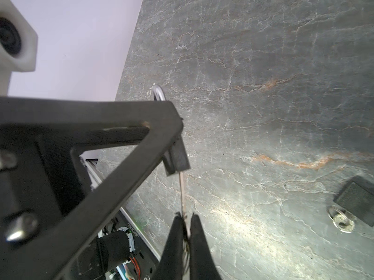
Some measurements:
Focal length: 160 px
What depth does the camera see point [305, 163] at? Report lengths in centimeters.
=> 19.8 centimeters.
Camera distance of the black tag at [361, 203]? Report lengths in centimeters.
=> 16.1 centimeters.
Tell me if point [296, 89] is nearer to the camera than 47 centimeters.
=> Yes.
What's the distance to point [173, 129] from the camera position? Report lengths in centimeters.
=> 7.3 centimeters.
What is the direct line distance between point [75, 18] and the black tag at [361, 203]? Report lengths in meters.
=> 0.620 meters.
